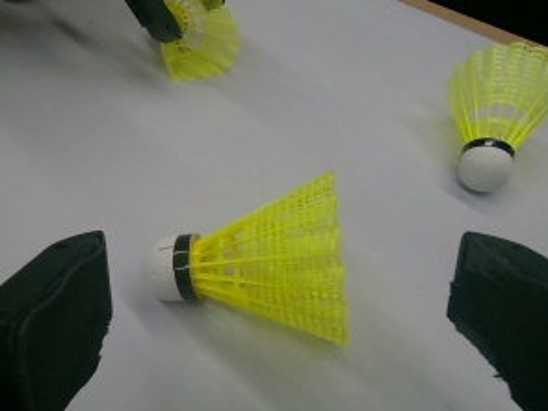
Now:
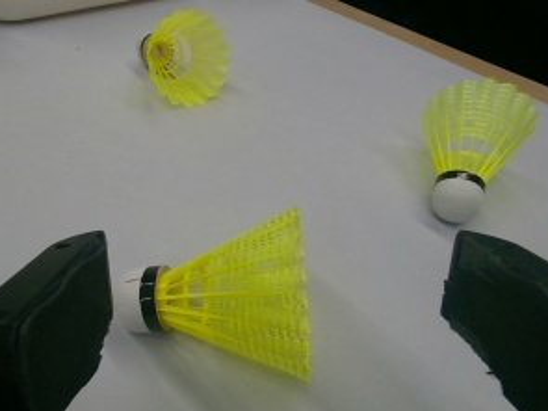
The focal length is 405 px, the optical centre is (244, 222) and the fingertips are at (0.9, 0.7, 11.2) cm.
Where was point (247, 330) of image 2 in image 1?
[284, 294]
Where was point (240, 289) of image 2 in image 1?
[277, 253]
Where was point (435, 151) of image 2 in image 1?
[461, 120]
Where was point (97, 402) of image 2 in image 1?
[129, 369]
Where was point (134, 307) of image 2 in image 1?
[168, 275]
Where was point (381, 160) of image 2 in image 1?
[405, 131]
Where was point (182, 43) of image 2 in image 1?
[194, 17]
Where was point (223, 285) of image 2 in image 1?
[260, 250]
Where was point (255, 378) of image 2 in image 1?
[288, 344]
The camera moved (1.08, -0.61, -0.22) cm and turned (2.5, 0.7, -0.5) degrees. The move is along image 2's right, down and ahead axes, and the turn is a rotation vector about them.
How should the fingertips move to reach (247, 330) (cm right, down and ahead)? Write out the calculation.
In image 1: (284, 294)
Lens distortion: small
With the camera's turn undone = (284, 294) rotated by (-2.5, -0.7, 0.5) degrees = (279, 313)
Shift in x = 279 − 247 = 32 px
Pixels from centre = 279 − 244 = 35 px
Depth = (focal length × move right − pixels from centre × move ahead) / shift = (405 × 1.08 − 35 × (-0.22)) / 32 = (437.4 − (-7.7)) / 32 = 445.1 / 32 = 13.9 cm
Right of the camera = (x − centre x) × depth / focal length = (247 − 244) × 13.9 / 405 = 0.1 cm
Down from the camera = (y − centre y) × depth / focal length = (330 − 222) × 13.9 / 405 = 3.7 cm
From the fingertips = (right, down, depth) − fingertips = (0.1, 3.7, 13.9) − (0.9, 0.7, 11.2) = (-0.8, 3.0, 2.7) cm
If I closed now, would that point be between the fingertips? no
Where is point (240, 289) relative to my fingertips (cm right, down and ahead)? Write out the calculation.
In image 1: (277, 253)
Lens distortion: small
With the camera's turn undone = (277, 253) rotated by (-2.5, -0.7, 0.5) degrees = (272, 271)
Shift in x = 272 − 240 = 32 px
Pixels from centre = 272 − 244 = 28 px
Depth = (focal length × move right − pixels from centre × move ahead) / shift = (405 × 1.08 − 28 × (-0.22)) / 32 = (437.4 − (-6.16)) / 32 = 443.56 / 32 = 13.9 cm
Right of the camera = (x − centre x) × depth / focal length = (240 − 244) × 13.9 / 405 = -0.1 cm
Down from the camera = (y − centre y) × depth / focal length = (289 − 222) × 13.9 / 405 = 2.3 cm
From the fingertips = (right, down, depth) − fingertips = (-0.1, 2.3, 13.9) − (0.9, 0.7, 11.2) = (-1.0, 1.6, 2.7) cm
If I closed now, would that point be between the fingertips? no
